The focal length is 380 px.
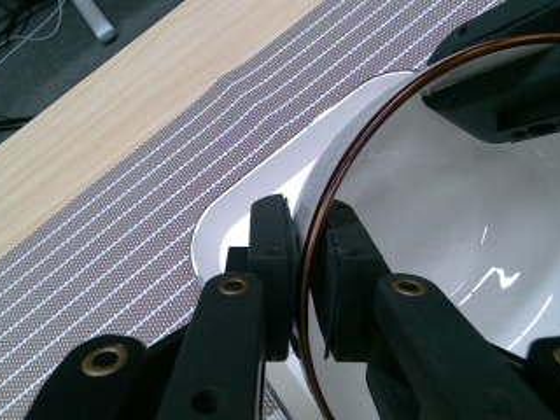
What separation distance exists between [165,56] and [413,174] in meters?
0.223

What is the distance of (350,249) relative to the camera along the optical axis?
0.256 ft

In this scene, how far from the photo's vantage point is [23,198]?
25.2 centimetres

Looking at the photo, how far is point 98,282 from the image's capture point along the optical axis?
207mm

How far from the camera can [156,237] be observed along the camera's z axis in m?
0.211

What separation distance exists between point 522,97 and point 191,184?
173mm

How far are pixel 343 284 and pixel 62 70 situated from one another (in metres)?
1.656

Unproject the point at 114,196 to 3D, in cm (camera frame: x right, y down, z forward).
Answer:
(-10.3, -0.8, 23.2)

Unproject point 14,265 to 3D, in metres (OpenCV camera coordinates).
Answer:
(-0.165, 0.034, 0.228)

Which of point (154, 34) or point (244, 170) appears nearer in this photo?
point (244, 170)

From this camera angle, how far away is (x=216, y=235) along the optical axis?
190mm

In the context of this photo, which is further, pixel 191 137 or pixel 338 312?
pixel 191 137

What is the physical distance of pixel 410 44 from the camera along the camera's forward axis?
226 mm

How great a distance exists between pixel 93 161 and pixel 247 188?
0.409 ft

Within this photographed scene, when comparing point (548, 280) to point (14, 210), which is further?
point (14, 210)

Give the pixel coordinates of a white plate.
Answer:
(245, 205)

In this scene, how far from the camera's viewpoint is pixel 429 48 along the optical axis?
22.1cm

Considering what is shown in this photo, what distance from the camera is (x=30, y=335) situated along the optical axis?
0.203 metres
